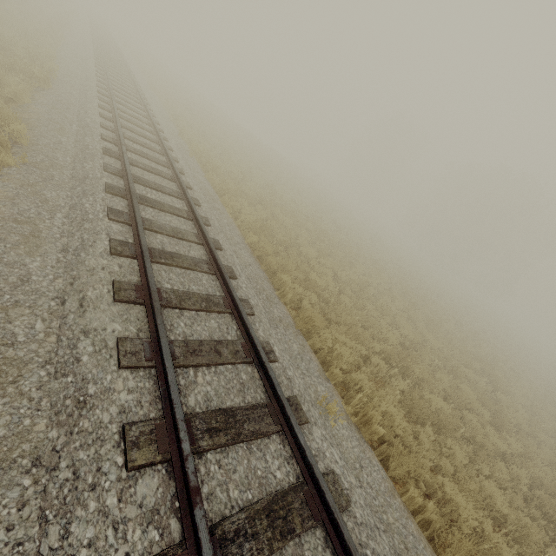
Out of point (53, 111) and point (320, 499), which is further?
point (53, 111)

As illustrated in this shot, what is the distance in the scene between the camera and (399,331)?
11.5 m

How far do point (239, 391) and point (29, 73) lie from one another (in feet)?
40.8

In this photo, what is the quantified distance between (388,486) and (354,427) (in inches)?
36.8

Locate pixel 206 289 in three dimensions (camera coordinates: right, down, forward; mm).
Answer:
(-1365, 223, 5293)

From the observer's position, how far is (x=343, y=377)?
21.7 feet

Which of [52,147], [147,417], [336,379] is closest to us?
[147,417]

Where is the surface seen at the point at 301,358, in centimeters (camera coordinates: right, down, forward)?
(48, 162, 561)

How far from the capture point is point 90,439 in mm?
2568

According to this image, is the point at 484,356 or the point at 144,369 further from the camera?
the point at 484,356

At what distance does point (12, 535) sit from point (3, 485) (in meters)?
0.37

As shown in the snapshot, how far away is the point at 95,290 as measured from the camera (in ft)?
12.6

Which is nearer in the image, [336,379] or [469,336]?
[336,379]

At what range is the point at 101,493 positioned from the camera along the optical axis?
2322 millimetres

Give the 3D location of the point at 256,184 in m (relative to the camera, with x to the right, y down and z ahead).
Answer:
(-1.22, -5.37, 15.99)

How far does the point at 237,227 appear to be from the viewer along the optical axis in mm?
9781

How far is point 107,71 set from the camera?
14.3 m

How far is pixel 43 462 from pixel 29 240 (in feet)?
10.3

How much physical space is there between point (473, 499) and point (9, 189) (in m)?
10.2

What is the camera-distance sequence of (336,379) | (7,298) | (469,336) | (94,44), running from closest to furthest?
(7,298) → (336,379) → (469,336) → (94,44)

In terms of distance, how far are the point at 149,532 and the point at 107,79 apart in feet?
58.7
